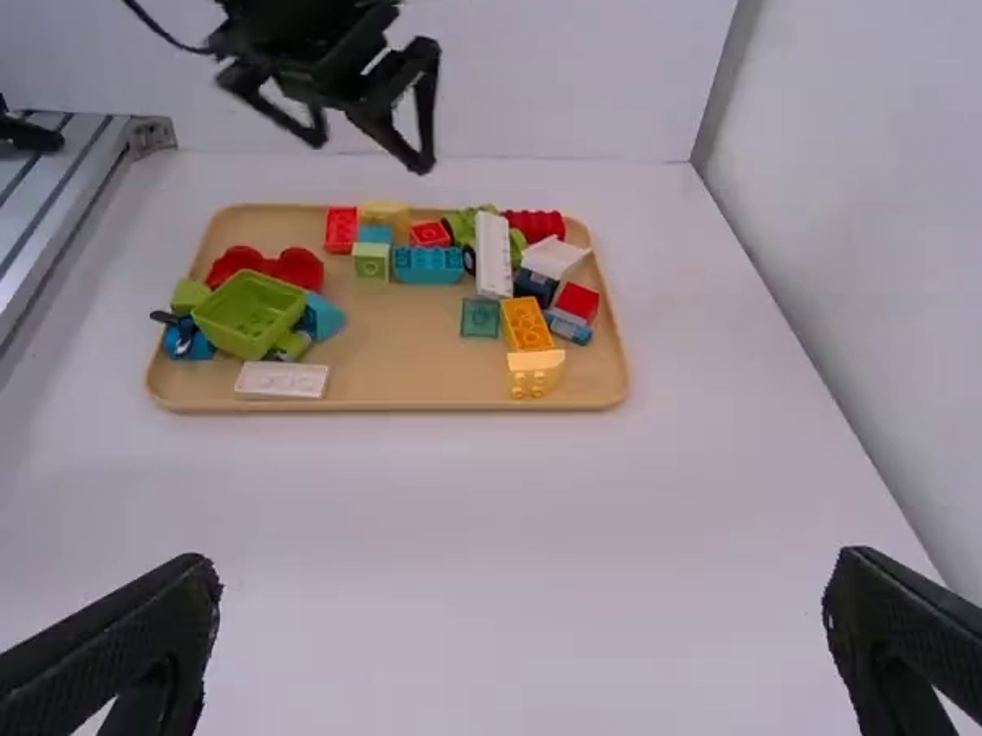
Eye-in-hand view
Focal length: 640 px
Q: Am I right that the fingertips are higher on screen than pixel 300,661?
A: Yes.
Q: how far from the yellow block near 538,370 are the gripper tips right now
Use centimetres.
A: 40.6 cm.
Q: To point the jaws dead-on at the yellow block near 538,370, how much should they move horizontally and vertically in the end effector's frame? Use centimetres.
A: Right 0.9 cm, down 15.8 cm.
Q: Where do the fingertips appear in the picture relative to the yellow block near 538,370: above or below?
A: Below.
